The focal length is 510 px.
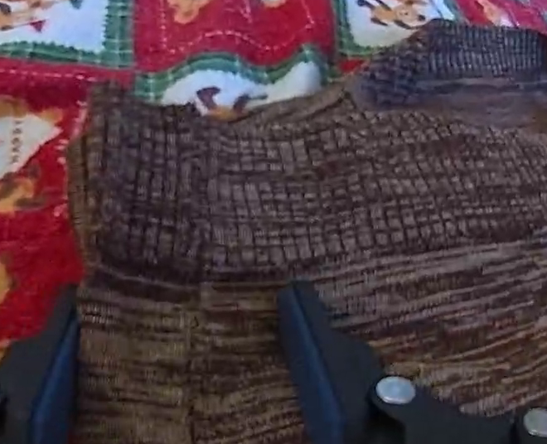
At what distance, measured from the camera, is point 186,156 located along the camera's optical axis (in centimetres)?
12.7

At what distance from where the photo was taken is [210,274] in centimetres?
11.5

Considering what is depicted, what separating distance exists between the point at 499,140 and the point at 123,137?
0.425 ft

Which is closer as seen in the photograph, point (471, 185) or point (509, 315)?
point (509, 315)

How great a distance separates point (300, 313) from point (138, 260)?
3.8 cm

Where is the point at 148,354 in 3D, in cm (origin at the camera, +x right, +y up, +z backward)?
(-2.5, -2.8, -10.2)

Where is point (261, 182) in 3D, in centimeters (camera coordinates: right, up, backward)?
(-0.3, 1.0, -13.5)

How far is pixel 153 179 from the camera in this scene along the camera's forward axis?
0.393ft

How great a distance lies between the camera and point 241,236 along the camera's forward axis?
0.404 feet

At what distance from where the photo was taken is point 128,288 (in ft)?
0.35

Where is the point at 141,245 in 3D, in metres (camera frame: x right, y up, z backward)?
(-0.030, -0.006, -0.113)

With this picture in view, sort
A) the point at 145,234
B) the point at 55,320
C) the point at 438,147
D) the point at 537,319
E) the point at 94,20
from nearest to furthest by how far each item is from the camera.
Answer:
the point at 55,320, the point at 145,234, the point at 537,319, the point at 438,147, the point at 94,20

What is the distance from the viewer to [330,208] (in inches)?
5.38

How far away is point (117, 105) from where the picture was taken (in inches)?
4.74

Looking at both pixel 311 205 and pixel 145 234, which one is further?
pixel 311 205

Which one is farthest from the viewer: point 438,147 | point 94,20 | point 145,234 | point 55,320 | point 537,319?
point 94,20

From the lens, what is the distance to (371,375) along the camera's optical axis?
3.43 inches

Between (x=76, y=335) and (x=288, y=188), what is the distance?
0.222 feet

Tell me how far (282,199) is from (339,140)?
33mm

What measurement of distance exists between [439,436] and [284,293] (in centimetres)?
4.9

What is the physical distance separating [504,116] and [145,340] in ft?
0.59

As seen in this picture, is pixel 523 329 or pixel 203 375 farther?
pixel 523 329

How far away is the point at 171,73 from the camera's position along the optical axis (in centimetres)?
18.0
